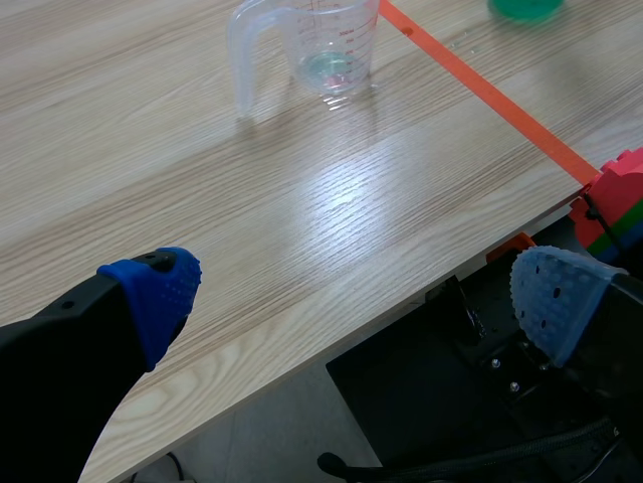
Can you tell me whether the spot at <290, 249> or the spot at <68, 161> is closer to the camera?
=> the spot at <290, 249>
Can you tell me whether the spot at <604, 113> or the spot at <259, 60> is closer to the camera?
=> the spot at <604, 113>
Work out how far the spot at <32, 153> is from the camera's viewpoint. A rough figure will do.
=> about 14 inches
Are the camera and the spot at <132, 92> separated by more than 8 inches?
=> yes
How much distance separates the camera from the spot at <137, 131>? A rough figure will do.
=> about 14 inches
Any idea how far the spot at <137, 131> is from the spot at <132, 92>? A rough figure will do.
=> about 2 inches
